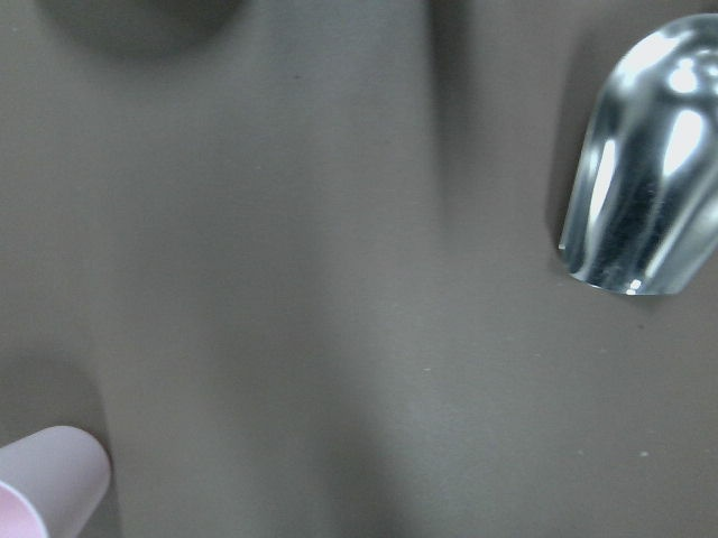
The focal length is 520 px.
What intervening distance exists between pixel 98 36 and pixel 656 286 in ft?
1.162

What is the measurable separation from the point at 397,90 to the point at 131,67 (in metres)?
0.157

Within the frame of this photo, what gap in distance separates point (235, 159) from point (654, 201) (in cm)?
23.8

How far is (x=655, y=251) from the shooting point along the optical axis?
0.945ft

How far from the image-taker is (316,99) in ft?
0.996

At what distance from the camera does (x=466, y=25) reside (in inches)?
11.67

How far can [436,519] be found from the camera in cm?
32.8

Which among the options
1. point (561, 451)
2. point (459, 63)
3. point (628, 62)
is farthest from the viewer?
point (561, 451)

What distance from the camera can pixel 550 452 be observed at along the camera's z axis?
32.1 centimetres

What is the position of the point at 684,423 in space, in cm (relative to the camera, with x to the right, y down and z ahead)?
(19.9, 9.6, 31.7)

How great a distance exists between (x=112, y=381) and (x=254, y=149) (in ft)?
0.560

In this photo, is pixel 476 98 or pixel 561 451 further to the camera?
pixel 561 451

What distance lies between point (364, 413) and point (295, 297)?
8.4 centimetres

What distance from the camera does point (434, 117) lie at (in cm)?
30.2

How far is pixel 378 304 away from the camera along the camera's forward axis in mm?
315

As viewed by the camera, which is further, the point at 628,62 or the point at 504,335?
the point at 504,335

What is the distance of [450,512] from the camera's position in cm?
32.8

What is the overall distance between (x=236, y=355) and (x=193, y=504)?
0.103 metres

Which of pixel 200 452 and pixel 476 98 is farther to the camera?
pixel 200 452

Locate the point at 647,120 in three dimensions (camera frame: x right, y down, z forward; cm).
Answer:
(15.2, -7.8, 27.3)

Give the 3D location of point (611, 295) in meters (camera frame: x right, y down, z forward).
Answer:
(0.150, 0.017, 0.310)

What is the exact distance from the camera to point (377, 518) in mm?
330

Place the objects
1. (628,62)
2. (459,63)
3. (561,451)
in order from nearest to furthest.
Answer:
(628,62), (459,63), (561,451)
